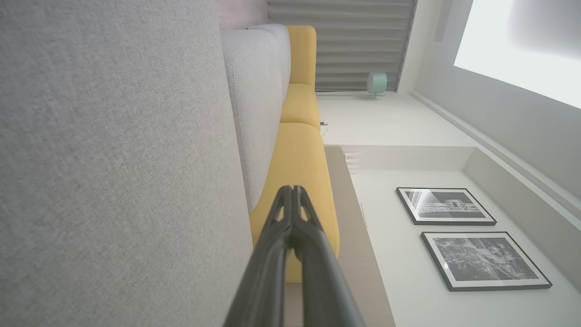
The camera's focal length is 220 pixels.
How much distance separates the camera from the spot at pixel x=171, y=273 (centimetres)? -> 21cm
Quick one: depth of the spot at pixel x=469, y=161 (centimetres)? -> 212cm
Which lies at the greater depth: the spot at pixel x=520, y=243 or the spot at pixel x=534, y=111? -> the spot at pixel x=534, y=111
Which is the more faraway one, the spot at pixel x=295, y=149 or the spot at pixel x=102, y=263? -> the spot at pixel x=295, y=149
